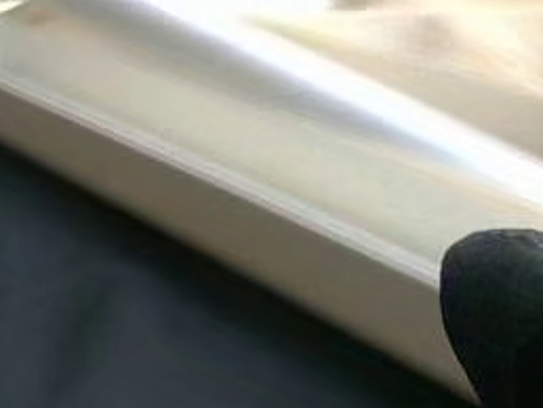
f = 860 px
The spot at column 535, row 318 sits 8.7 cm from the camera.
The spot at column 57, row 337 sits 24.1 cm from the camera.
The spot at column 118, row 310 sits 24.9 cm from the camera.
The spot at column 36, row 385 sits 22.7 cm from the camera.
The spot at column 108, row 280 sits 25.8 cm from the camera.
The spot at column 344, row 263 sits 21.6 cm from the camera.
